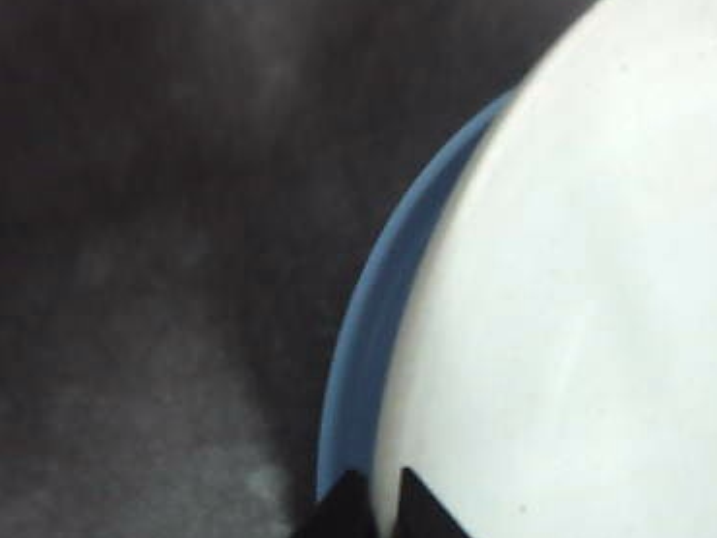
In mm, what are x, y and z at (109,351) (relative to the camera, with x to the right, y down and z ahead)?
(-50, 17, 180)

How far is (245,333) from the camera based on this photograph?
0.190m

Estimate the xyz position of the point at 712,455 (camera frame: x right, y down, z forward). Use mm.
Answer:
(63, 33, 154)

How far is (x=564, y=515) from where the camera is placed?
5.48 inches

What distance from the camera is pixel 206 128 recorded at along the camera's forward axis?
193 mm

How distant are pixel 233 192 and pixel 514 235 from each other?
0.269 ft

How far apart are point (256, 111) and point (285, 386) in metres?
0.061

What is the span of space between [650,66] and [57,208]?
0.382ft

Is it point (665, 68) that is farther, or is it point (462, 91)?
point (462, 91)

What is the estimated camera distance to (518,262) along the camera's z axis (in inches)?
5.15

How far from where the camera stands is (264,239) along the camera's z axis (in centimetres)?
19.4

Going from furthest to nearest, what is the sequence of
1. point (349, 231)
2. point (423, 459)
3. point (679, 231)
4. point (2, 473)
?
point (349, 231) > point (2, 473) > point (679, 231) > point (423, 459)

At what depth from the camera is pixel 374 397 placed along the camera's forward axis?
0.183 meters

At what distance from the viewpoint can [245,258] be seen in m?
0.192

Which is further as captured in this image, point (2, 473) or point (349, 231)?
point (349, 231)

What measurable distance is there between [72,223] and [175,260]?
0.022m

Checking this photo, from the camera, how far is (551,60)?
12.2cm

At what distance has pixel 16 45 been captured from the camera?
0.182 m

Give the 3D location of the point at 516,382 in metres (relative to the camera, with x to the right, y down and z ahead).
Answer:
(0.024, 0.017, 0.134)

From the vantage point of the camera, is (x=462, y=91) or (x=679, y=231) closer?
(x=679, y=231)

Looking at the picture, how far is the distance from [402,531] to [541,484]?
42mm

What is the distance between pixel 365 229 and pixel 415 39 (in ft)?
0.160

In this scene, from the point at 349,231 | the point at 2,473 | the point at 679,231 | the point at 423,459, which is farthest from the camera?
the point at 349,231
